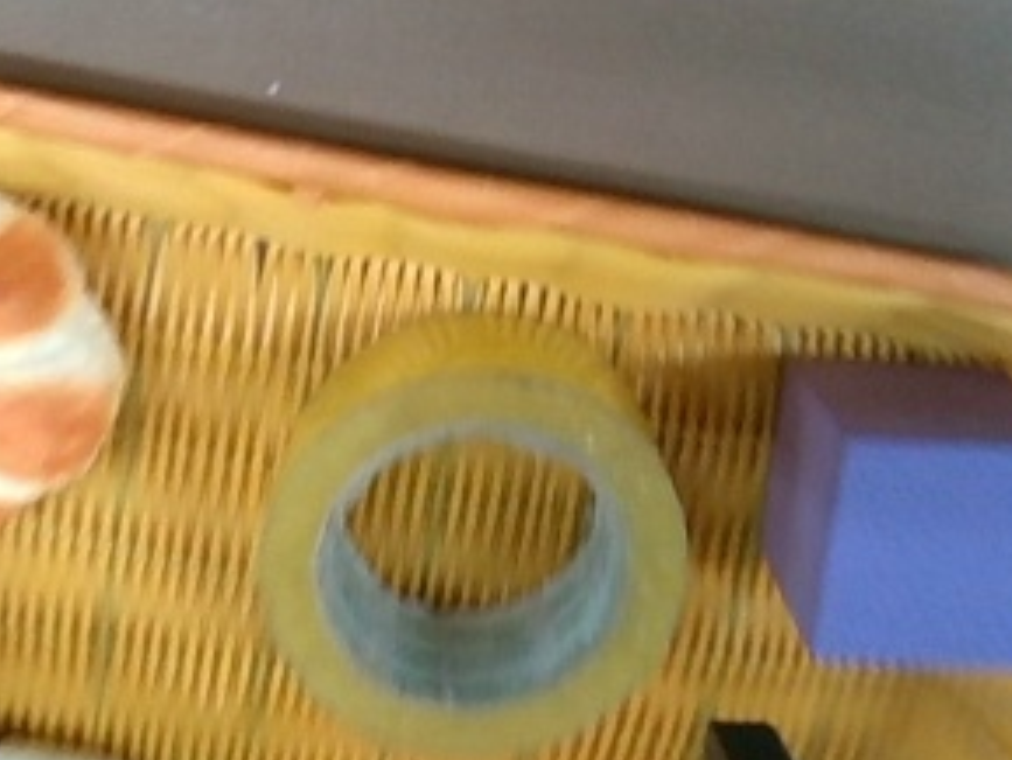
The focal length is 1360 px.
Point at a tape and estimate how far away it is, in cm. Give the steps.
Location: (506, 677)
Edges: (368, 350), (559, 733)
Apparent span = √((559 - 368)² + (733 - 350)²) = 428 px
Physical span ≈ 11.5 cm
Depth = focal length × physical span / apparent span = 1360 × 11.5 / 428 = 36.5 cm
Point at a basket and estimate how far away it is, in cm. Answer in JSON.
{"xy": [92, 625], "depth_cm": 41.3}
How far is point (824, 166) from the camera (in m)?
0.372
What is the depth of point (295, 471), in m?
0.345
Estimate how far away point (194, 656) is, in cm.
41.4
